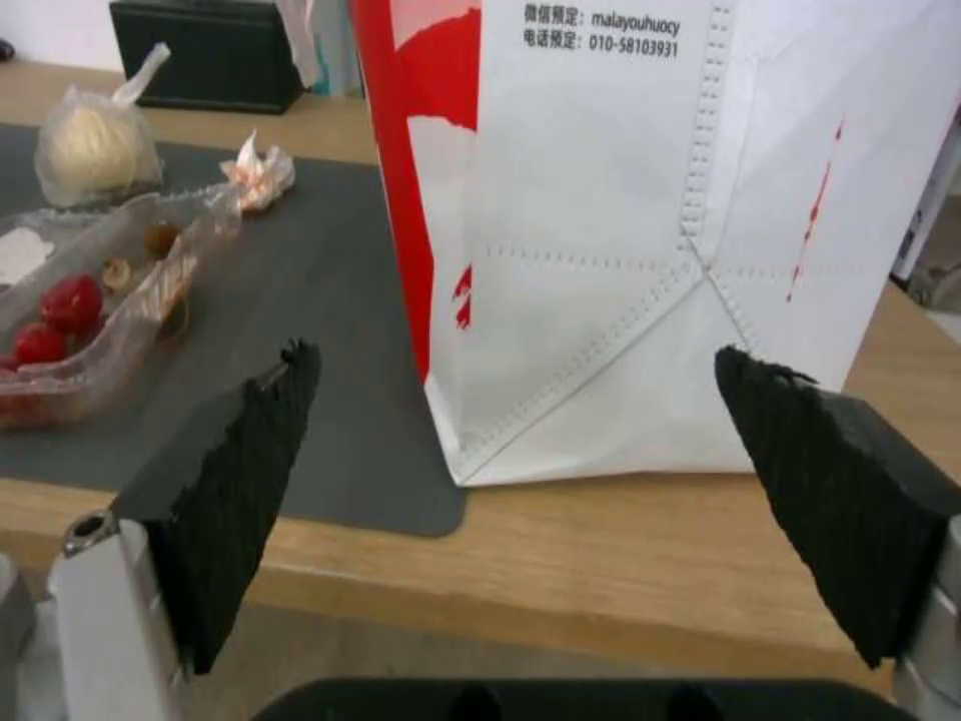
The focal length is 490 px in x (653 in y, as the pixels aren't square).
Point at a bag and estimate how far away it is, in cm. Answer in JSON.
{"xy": [641, 229], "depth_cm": 20.4}
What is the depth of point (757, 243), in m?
0.207
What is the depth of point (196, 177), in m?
0.500
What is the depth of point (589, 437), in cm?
24.0
